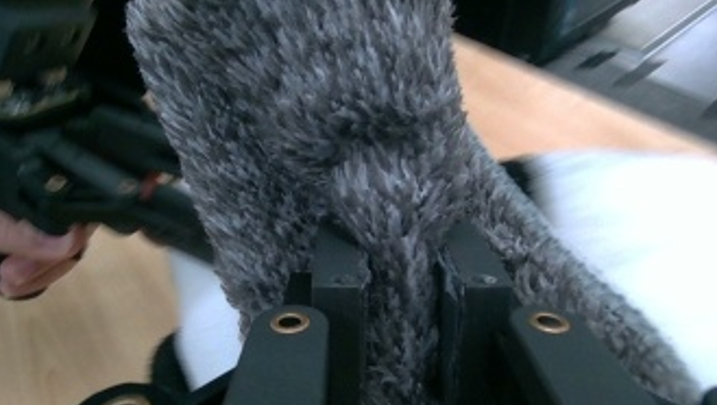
Query: Of the two, the spot at pixel (709, 203) and the spot at pixel (489, 138), which is closest to the camera?
Result: I'd say the spot at pixel (709, 203).
Query: In three-dimensional space, how far apart are the spot at pixel (707, 295) and the spot at pixel (709, 203)?
Result: approx 8.1 centimetres
Query: The spot at pixel (66, 38): less than 30 centimetres from camera?
Result: yep
Query: From the camera, how far is the spot at pixel (707, 214)?
Result: Close to 32.9 centimetres.
Query: Using depth, how far is the spot at pixel (593, 144) from the spot at pixel (628, 62)?
Result: approx 143.7 centimetres
